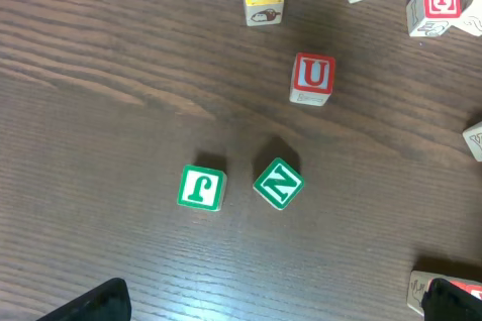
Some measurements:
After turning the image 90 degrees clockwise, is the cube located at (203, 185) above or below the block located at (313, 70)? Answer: Above
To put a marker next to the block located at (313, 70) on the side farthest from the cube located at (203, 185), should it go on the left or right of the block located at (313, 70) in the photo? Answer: Right
